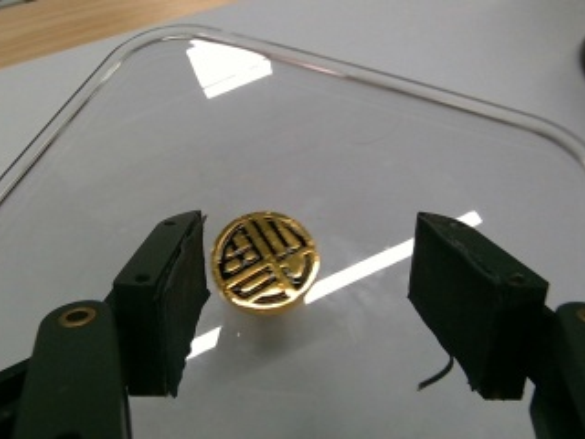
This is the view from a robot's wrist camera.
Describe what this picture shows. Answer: A round gold knob with a black pattern sits on a clear, rounded-edge surface between the two black fingers of a gripper.
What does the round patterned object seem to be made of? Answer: Gold-coloured metal
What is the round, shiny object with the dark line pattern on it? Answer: A decorative gold knob
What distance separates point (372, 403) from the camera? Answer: ~14 cm
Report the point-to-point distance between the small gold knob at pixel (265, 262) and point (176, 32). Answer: ~17 cm
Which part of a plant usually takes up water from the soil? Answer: The roots
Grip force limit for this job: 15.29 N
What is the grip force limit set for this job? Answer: 15.29 N
